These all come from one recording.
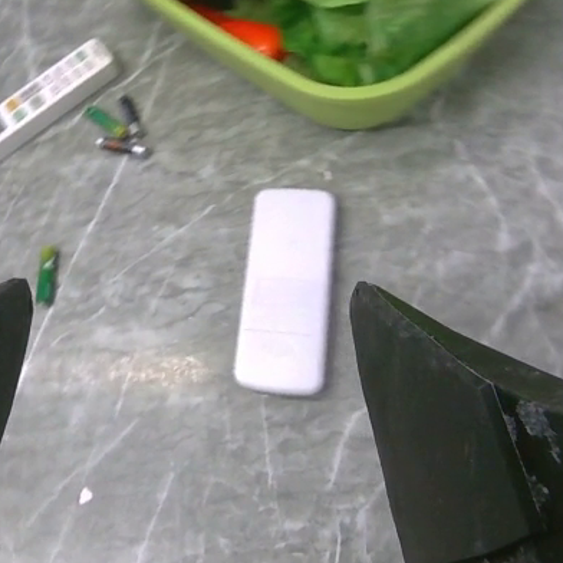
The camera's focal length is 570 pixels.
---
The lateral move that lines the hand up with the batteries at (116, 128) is 68 mm to the left.
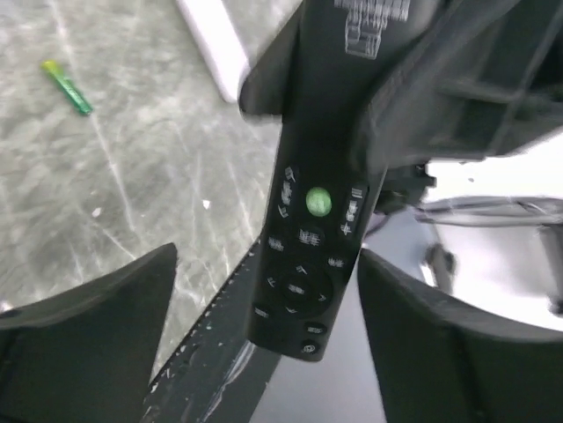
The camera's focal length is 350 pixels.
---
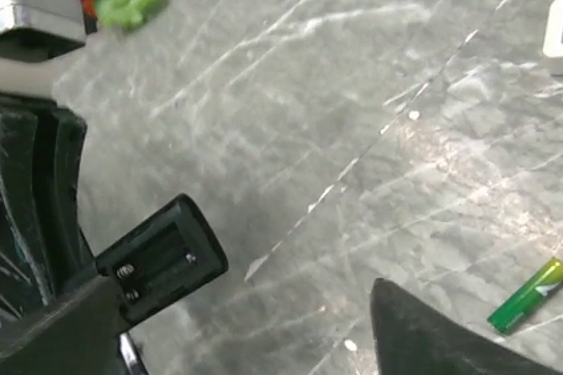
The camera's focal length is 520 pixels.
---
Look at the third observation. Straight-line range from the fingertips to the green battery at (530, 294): 163 mm.
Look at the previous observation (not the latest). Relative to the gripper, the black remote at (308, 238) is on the right.
